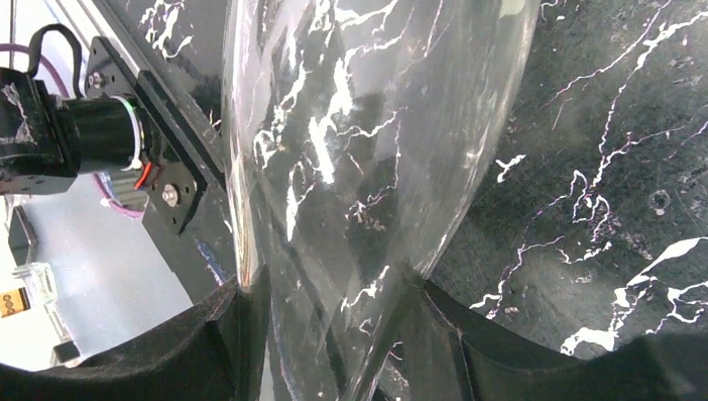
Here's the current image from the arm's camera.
Of pixel x=554, y=158 and pixel x=407, y=215, the one farther from the camera is pixel x=554, y=158.
Depth comparison of pixel x=69, y=141 and pixel x=313, y=315: the farther is pixel x=69, y=141.
The estimated depth of pixel x=125, y=136 from the camera is 351 millimetres.
The actual distance between pixel x=125, y=136 and pixel x=379, y=129 is close to 283 millimetres.
Seen from the camera, pixel x=379, y=129 lies at a depth of 148 millimetres.
In camera coordinates, pixel x=386, y=226 has a depth of 149 millimetres.
Measured point to point, pixel x=313, y=315 and pixel x=69, y=141 are 279 millimetres apart.
